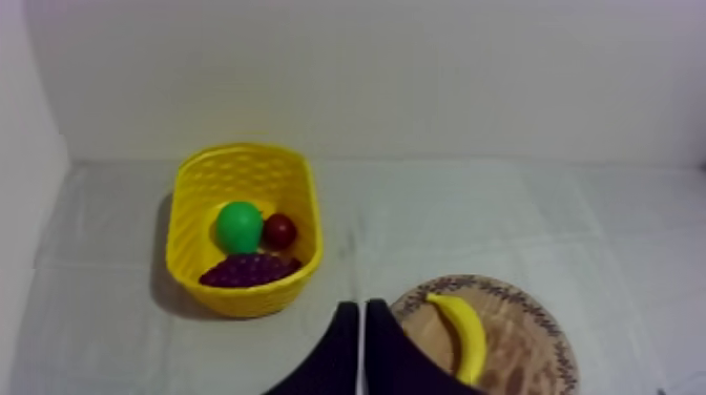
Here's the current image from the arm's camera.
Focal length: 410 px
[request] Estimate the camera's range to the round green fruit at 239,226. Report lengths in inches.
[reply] 21.8 inches
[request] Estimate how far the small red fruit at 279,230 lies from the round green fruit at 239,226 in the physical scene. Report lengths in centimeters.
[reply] 6.0 centimeters
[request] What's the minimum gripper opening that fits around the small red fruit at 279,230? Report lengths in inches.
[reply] 2.0 inches
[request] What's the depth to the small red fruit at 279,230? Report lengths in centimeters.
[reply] 57.9 centimeters
